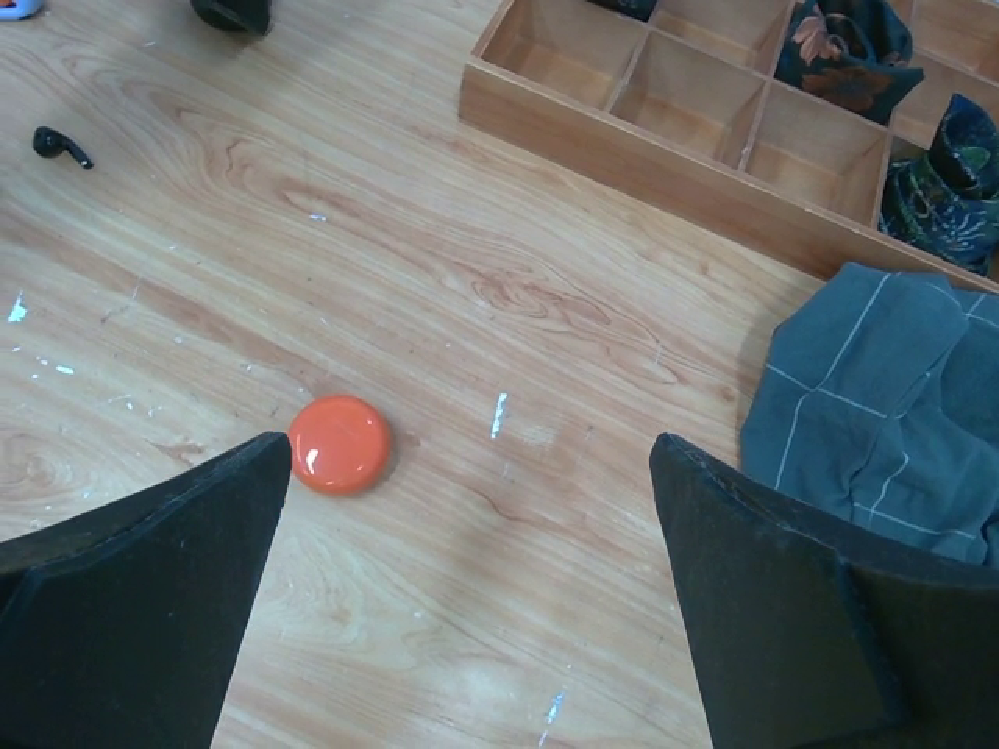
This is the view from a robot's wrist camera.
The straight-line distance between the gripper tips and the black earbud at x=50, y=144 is 34.0 centimeters.
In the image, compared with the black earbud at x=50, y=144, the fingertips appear lower.
